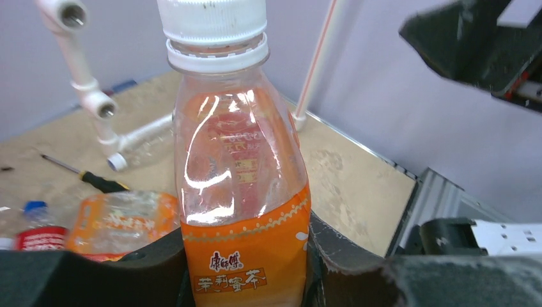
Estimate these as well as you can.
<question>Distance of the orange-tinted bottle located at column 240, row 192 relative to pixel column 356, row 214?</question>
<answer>53.9 cm.</answer>
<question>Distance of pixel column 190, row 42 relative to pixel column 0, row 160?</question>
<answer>63.4 cm.</answer>
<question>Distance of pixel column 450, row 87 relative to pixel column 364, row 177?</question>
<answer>26.3 cm.</answer>
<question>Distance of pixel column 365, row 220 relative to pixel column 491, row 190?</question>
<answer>32.9 cm.</answer>
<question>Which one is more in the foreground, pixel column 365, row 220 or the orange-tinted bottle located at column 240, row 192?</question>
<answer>The orange-tinted bottle located at column 240, row 192.</answer>
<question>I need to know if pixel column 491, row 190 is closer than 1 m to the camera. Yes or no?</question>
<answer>Yes.</answer>
